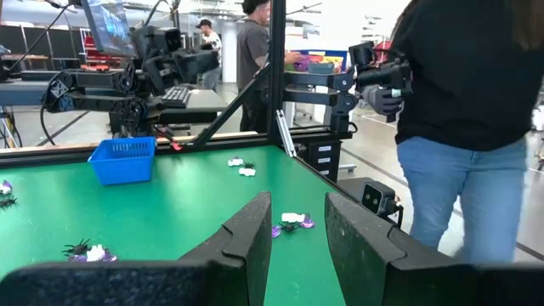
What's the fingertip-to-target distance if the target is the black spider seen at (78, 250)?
approximately 37.5 cm
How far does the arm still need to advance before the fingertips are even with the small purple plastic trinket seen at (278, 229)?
approximately 25.4 cm
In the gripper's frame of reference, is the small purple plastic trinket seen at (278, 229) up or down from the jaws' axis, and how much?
down 19.0 cm
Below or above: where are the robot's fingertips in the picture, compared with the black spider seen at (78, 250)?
above
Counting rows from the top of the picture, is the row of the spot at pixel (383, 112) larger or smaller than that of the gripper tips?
smaller
